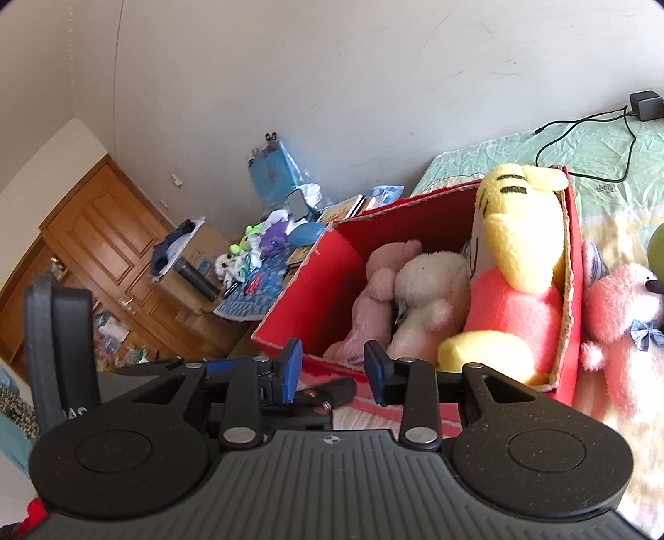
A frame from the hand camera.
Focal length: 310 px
Prompt: If you stretched a string from the spot at column 518, row 257 straight to the spot at column 127, row 161, how long would it be? Answer in cm.
Response: 255.2 cm

Prompt: How far is the spot at column 330, row 166 from the spot at column 419, row 335? Answer in cm.
Response: 79.0 cm

Prompt: How long would a straight line from the spot at column 269, row 12 to the spot at column 140, row 274 be? Answer in cm.
Response: 229.4 cm

Prompt: Tell me the distance from the camera to the spot at column 127, row 161. Answer in cm.
Response: 188.6 cm

Prompt: depth from camera for the spot at column 419, row 335
Answer in cm.
Response: 21.2 cm

Prompt: How far is the spot at column 518, row 257 from where the picture was taken? Answer in cm.
Response: 13.2 cm

Prompt: So how much further back is the spot at column 140, row 274 than the spot at column 330, row 166, then? Answer in cm.
Response: 130.3 cm

Prompt: Tell me how far into the scene the spot at column 325, row 107 sits, measured from the camera. Answer in cm.
Response: 74.2 cm

